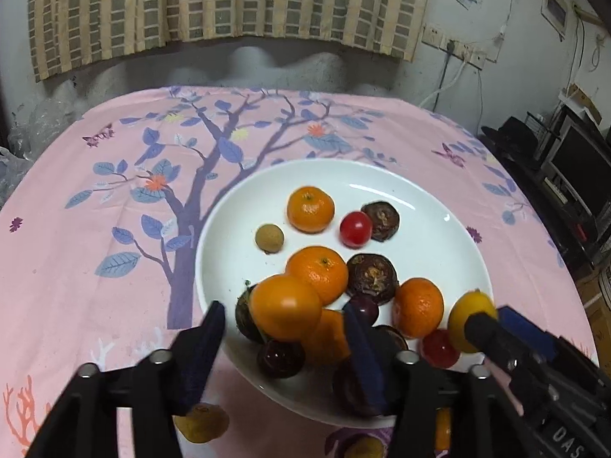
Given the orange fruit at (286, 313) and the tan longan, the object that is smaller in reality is the tan longan.
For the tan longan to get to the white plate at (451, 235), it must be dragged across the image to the right.
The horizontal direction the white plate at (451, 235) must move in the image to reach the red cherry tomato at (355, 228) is left.
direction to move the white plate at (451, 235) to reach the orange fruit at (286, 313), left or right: left
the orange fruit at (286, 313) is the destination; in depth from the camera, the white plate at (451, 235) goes closer
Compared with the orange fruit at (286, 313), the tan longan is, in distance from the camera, farther.
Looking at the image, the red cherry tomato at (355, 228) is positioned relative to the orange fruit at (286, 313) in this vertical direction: up.
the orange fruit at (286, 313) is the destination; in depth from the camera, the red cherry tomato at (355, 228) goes closer
